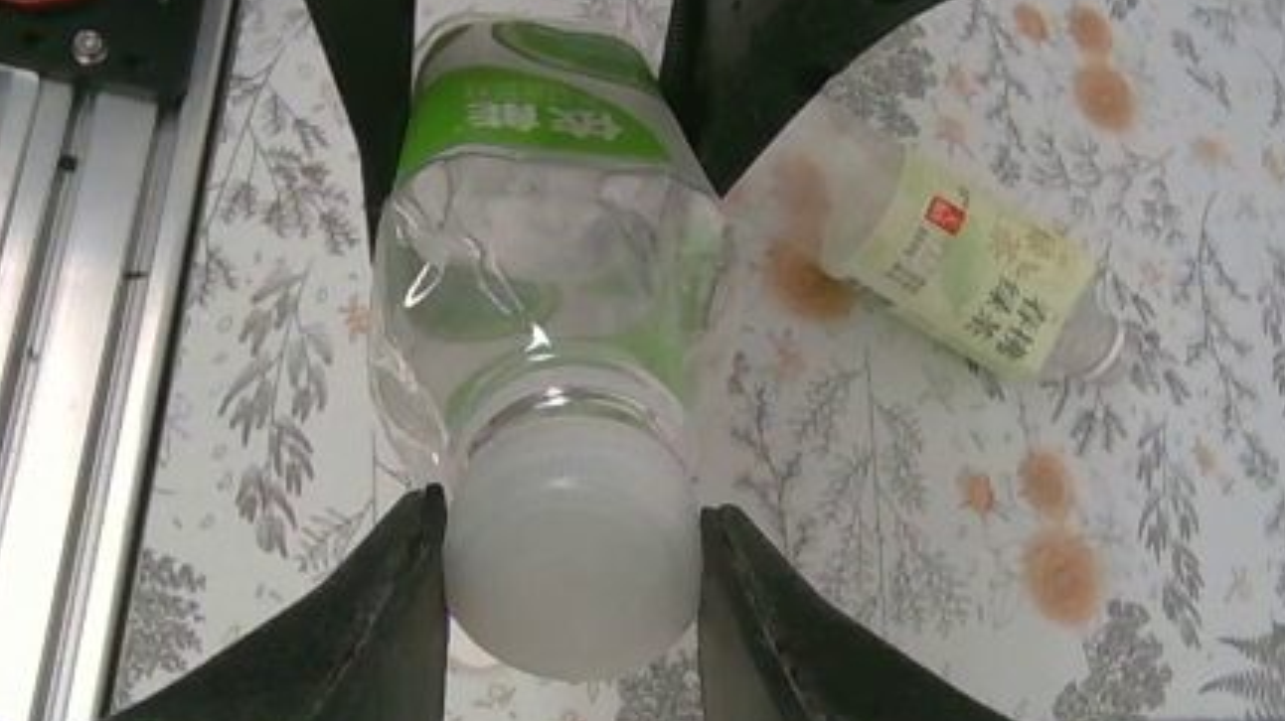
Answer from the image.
The bottle at column 550, row 239 measures 0.053 m across.
Taking depth into account, the pale yellow-green label at column 961, row 263 and the bottle at column 550, row 239 are 0.346 m apart.
The physical width of the pale yellow-green label comes out to 0.062 m.
Out of the white cap at column 570, row 552 and the pale yellow-green label, the one further from the camera is the pale yellow-green label.
